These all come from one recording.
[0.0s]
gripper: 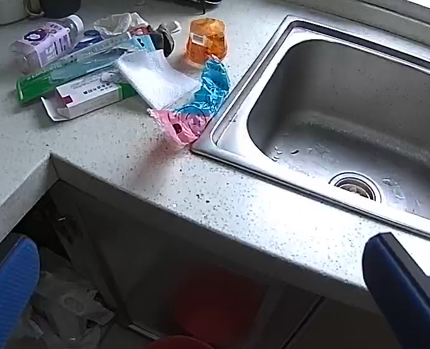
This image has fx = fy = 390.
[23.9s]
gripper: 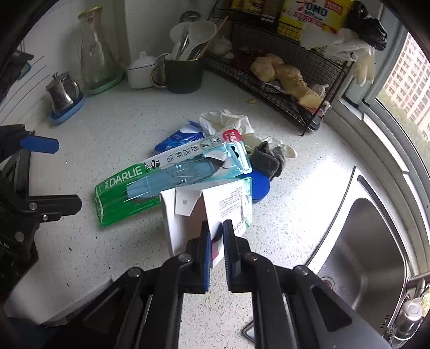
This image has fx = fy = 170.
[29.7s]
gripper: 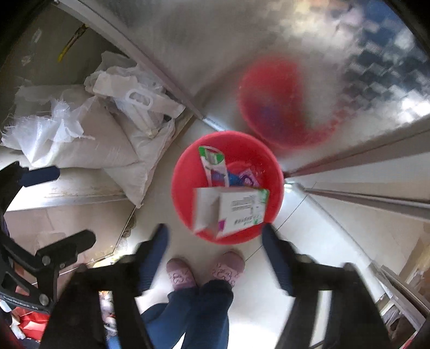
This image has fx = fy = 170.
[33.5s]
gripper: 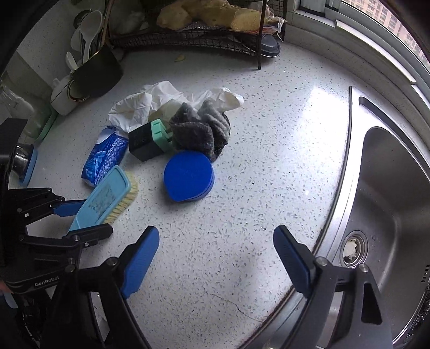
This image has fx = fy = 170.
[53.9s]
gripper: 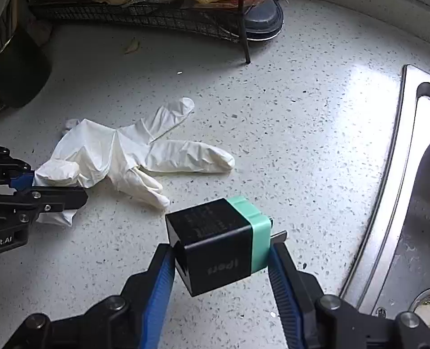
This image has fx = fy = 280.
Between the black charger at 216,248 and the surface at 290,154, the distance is 6 in.
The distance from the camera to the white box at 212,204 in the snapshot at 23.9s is 5 in.
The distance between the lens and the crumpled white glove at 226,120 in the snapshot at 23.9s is 10 in.
